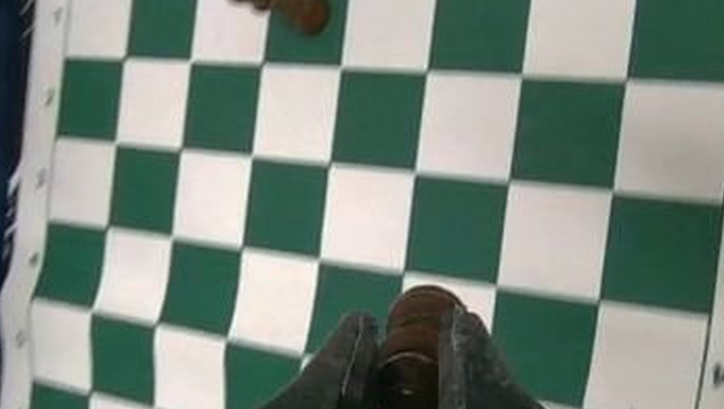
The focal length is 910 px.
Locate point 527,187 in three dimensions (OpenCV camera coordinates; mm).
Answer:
(58, -6, 310)

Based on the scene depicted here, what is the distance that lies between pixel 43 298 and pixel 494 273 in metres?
0.221

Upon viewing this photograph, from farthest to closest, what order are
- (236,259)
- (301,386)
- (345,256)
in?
(236,259) → (345,256) → (301,386)

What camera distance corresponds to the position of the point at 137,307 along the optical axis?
0.398m

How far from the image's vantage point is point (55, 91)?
1.408ft

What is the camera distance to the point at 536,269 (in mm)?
307

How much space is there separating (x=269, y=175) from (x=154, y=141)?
62 mm

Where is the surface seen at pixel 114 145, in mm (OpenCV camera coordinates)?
(-106, -25, 409)

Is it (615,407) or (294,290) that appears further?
(294,290)

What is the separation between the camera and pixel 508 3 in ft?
1.039

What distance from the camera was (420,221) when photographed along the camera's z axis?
33.1 cm

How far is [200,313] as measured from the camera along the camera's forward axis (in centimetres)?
38.0

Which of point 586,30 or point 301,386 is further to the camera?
point 586,30

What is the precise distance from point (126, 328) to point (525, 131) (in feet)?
0.643

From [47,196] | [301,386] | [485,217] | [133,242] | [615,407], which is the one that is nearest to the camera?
[301,386]

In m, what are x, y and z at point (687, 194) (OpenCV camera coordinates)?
(0.104, -0.003, 0.282)

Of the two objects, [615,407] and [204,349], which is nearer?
[615,407]

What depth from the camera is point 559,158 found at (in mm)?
305

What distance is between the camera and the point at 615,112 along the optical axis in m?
0.295

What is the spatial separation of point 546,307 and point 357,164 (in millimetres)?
91

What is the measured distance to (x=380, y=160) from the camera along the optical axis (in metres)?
0.340

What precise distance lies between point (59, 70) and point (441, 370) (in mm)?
349

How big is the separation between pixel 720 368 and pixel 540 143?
0.311 ft
